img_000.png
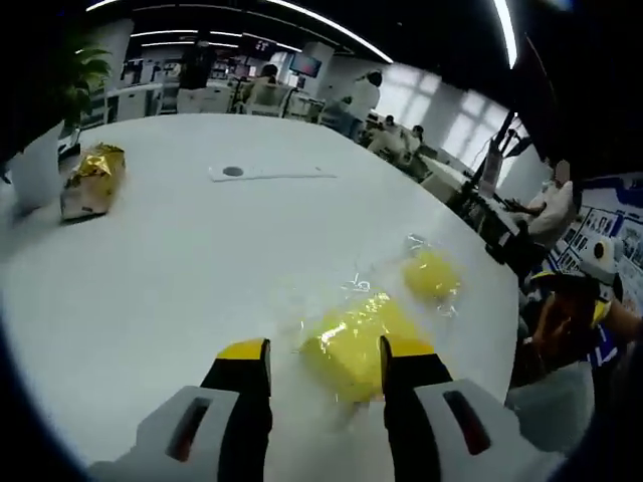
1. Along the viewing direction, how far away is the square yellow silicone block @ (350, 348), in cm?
about 14.6 cm
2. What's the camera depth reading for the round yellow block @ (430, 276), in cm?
about 26.0 cm
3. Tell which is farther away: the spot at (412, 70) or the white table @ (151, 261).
the spot at (412, 70)
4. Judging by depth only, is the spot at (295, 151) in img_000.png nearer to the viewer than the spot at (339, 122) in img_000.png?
yes
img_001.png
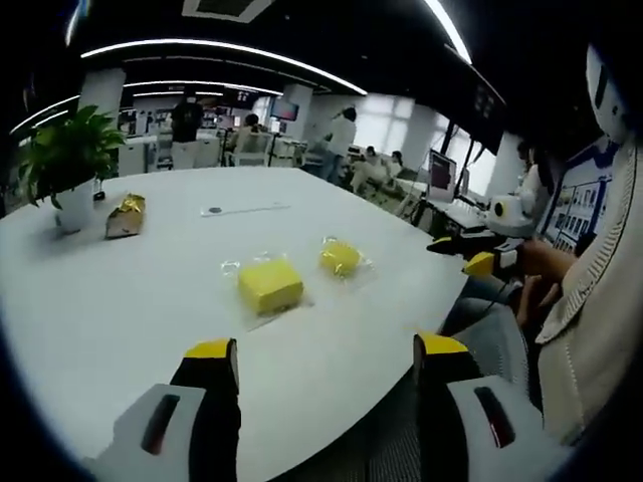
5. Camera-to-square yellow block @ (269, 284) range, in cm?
about 30.6 cm
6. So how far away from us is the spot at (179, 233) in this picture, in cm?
about 41.6 cm
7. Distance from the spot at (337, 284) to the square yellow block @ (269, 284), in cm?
about 14.8 cm
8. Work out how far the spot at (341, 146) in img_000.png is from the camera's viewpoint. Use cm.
about 79.0 cm
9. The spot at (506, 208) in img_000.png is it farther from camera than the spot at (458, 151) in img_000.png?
no
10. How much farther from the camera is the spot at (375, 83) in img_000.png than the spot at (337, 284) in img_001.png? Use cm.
236.8 cm
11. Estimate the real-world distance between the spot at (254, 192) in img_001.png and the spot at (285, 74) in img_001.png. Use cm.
about 603.2 cm
